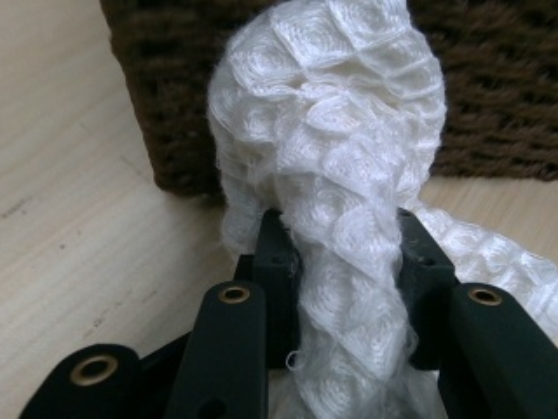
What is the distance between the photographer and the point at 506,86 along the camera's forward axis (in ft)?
0.407

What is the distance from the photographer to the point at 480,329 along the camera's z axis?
0.060 m

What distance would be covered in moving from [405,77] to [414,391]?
0.067 metres

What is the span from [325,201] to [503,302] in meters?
0.038

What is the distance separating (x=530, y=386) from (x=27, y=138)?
196 mm

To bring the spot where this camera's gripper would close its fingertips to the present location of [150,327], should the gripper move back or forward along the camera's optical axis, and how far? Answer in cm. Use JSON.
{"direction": "forward", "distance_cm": 2.9}

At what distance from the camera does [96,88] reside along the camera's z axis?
0.187 m

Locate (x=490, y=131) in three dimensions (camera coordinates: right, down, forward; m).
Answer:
(0.085, -0.031, 0.146)

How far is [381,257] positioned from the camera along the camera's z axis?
0.240ft

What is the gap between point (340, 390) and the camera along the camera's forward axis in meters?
0.069

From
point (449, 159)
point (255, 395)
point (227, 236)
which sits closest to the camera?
point (255, 395)

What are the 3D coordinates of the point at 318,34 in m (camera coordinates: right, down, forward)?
(0.008, -0.036, 0.078)

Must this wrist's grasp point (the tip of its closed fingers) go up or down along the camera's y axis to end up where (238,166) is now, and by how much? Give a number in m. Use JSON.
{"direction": "up", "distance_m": 0.018}

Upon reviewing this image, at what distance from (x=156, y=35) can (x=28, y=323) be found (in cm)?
11.1

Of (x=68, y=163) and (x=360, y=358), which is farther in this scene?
(x=68, y=163)

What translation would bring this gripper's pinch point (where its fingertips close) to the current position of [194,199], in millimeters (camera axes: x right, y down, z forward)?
(-53, -12, 53)

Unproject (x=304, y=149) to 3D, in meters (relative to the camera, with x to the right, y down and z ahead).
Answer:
(0.005, -0.012, 0.078)

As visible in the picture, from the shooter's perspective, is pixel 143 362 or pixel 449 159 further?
pixel 449 159

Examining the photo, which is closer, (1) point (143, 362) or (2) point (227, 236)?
(1) point (143, 362)

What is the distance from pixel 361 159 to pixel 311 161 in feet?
0.035

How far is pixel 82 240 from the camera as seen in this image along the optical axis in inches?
6.04

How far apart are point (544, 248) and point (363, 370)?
15.1 centimetres

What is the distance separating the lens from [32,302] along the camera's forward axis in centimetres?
14.2

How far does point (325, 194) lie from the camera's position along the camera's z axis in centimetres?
7.6

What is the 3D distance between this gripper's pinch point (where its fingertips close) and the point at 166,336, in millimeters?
75

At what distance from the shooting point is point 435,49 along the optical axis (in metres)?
0.103

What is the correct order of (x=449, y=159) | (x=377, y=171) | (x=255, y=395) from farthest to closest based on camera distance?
1. (x=449, y=159)
2. (x=377, y=171)
3. (x=255, y=395)
